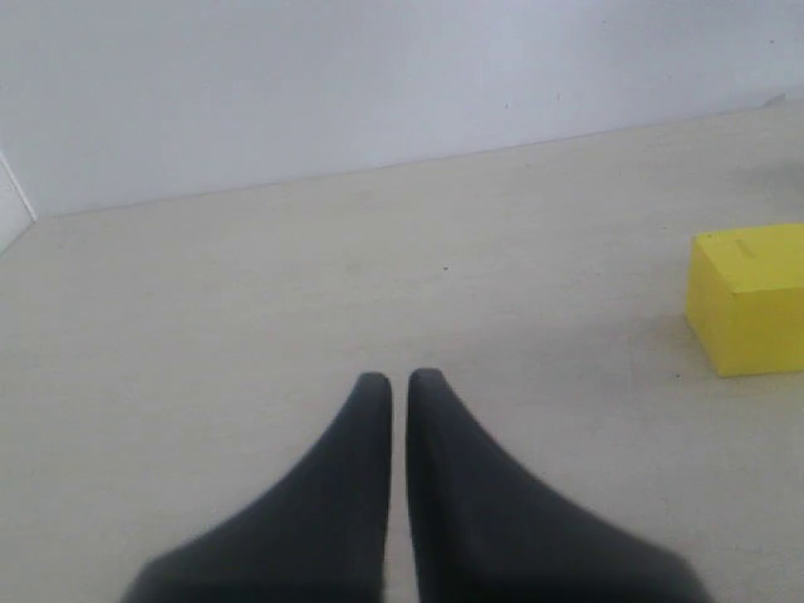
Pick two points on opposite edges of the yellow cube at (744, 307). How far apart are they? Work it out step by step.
Physical size ≈ 8.2 cm
Edges: (744, 229), (744, 373)
Apparent size = 373 − 229 = 144 px
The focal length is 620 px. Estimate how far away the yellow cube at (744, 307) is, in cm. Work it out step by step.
Distance from the camera = focal length × physical size / apparent size = 620 × 8.2 / 144 = 35.3 cm
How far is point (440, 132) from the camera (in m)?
0.649
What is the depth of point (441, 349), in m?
0.401
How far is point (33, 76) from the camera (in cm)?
60.8
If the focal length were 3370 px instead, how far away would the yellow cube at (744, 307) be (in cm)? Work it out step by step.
Distance from the camera = focal length × physical size / apparent size = 3370 × 8.2 / 144 = 191.9 cm
